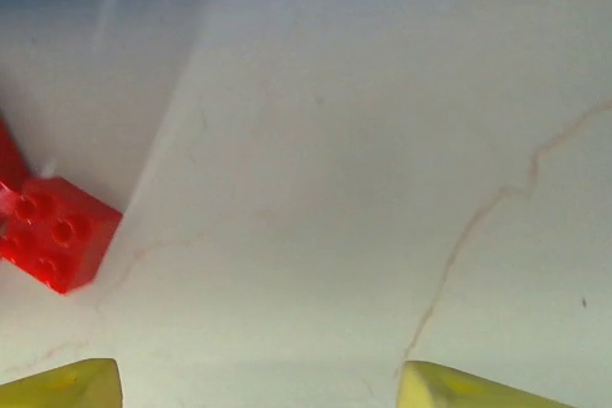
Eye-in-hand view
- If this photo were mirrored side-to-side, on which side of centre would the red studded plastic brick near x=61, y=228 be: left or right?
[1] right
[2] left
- [1] right
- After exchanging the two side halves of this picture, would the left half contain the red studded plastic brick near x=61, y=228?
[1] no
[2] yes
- [1] no
